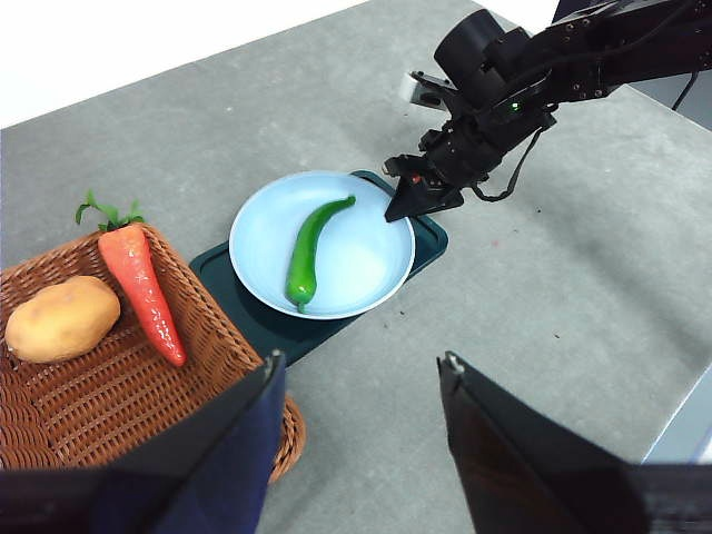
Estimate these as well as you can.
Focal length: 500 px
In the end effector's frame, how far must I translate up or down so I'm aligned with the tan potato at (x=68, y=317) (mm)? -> The gripper's vertical error to the tan potato at (x=68, y=317), expressed in its own frame, is 114 mm down.
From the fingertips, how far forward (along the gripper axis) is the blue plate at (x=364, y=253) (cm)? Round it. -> 43 cm forward.
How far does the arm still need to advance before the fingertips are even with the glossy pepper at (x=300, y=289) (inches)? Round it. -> 14 in forward.
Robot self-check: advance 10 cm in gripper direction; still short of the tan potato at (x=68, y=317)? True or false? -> True
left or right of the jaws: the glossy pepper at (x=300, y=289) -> Looks like left.
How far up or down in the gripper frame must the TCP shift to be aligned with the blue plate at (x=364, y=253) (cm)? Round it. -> The up/down offset of the blue plate at (x=364, y=253) from the tool axis, in the end effector's frame, is 11 cm down.
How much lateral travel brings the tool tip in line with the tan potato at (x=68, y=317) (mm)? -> For the tan potato at (x=68, y=317): 244 mm to the left.
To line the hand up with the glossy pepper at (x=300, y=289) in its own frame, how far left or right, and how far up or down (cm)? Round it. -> The alignment correction needed for the glossy pepper at (x=300, y=289) in gripper coordinates is 6 cm to the left and 13 cm down.
